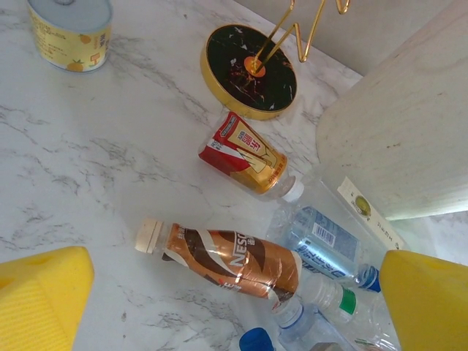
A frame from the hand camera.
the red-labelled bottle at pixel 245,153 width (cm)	5.7
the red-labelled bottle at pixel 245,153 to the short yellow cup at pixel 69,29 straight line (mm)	208
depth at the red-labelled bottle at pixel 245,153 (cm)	31.5
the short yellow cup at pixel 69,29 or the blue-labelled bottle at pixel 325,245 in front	short yellow cup
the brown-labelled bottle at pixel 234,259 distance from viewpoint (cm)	26.7
